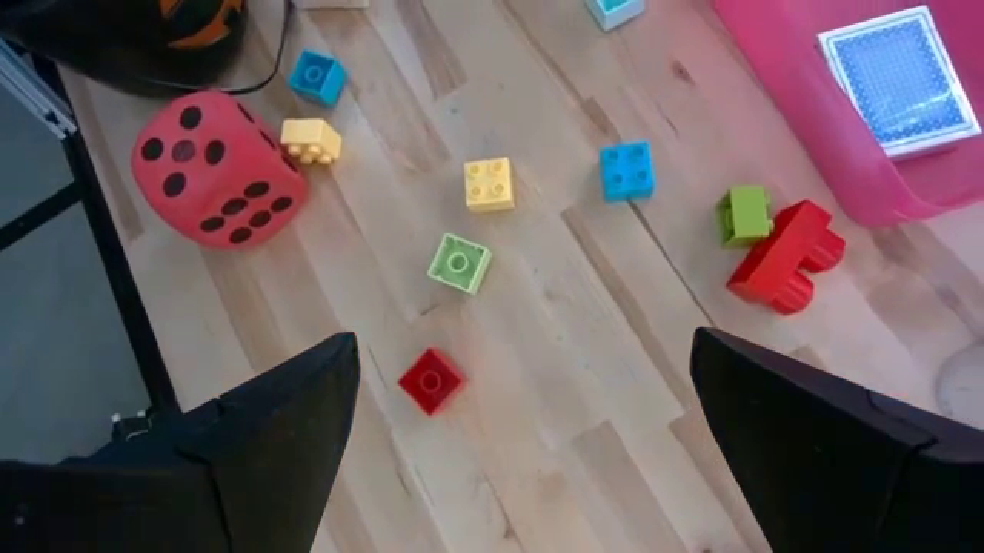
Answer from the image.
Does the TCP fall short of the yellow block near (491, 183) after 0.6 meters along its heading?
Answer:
no
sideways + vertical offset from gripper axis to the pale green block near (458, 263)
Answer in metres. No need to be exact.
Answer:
left: 0.03, then down: 0.06
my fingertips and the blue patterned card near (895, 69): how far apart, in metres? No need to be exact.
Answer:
0.35
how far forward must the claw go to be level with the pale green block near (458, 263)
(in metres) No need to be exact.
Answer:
0.22
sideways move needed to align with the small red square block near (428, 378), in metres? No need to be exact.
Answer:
left: 0.05
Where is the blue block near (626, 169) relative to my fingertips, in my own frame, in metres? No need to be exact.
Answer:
right: 0.08, then up: 0.00, then forward: 0.24
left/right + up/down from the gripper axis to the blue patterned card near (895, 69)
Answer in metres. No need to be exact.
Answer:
right: 0.24, then up: 0.07
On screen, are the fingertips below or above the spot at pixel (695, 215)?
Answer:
below
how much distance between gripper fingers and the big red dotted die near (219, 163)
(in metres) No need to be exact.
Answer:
0.29
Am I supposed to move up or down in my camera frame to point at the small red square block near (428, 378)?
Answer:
down
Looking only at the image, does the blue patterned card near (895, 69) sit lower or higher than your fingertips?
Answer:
higher
